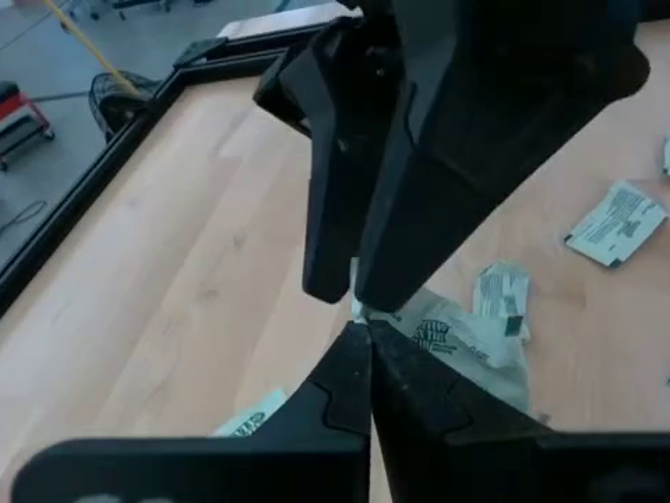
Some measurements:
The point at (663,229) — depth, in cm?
26.8 centimeters
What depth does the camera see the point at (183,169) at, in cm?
46.0 centimeters
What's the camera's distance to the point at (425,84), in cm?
10.1 centimeters
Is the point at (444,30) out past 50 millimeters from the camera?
yes
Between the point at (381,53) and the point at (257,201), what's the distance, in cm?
25.4 centimeters
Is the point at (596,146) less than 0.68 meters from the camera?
yes
